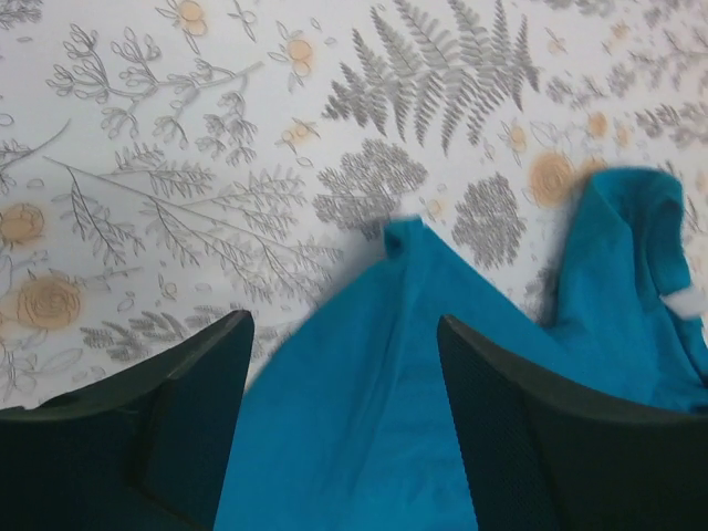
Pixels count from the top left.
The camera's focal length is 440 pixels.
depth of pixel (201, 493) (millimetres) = 102
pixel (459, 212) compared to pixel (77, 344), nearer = pixel (77, 344)
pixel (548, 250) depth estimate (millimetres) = 312
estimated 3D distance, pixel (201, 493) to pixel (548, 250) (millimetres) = 285
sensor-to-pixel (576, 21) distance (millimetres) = 299
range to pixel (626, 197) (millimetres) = 312
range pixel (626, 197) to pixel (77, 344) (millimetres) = 364
